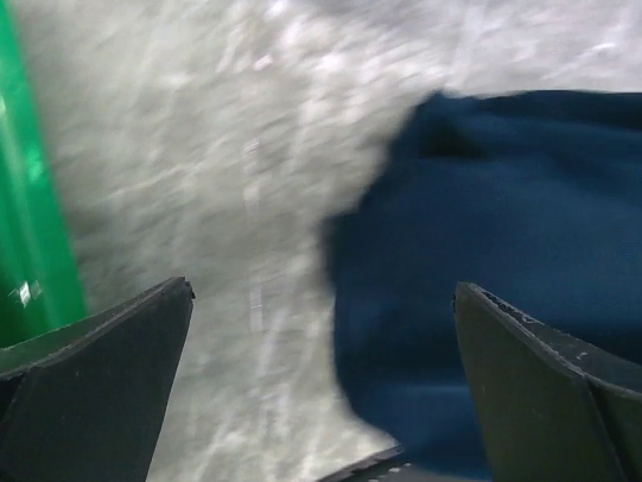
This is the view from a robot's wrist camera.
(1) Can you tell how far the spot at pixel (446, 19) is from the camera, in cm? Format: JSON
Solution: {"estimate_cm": 31.9}
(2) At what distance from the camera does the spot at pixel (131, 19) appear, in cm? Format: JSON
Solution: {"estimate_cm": 20.9}
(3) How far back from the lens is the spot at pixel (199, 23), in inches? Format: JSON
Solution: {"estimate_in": 8.9}
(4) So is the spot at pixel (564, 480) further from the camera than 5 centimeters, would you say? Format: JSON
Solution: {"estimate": true}
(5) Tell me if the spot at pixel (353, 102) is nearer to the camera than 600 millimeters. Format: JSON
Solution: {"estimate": true}
